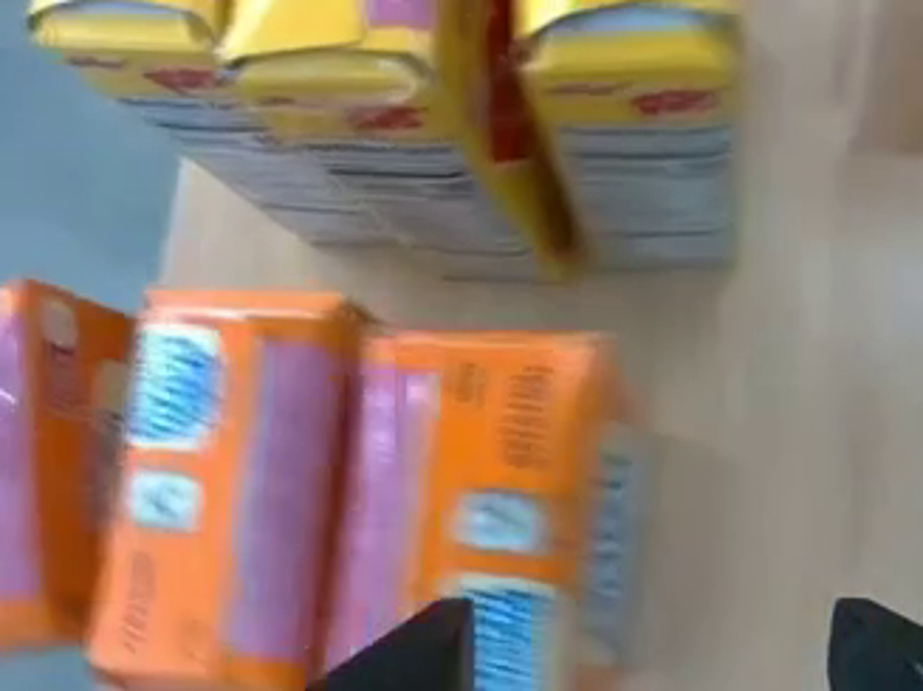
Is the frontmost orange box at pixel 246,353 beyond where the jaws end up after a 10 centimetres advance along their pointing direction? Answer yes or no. No.
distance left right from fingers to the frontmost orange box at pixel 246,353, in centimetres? Left by 7.0 centimetres.
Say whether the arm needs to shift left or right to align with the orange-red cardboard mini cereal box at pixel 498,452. Left.
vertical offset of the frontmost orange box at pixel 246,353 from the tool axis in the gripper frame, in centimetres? Up by 2.2 centimetres.
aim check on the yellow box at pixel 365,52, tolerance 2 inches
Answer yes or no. No.
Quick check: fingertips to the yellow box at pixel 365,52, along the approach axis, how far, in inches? 3.4 inches.
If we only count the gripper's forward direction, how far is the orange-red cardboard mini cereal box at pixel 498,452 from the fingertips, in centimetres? 5.3 centimetres.
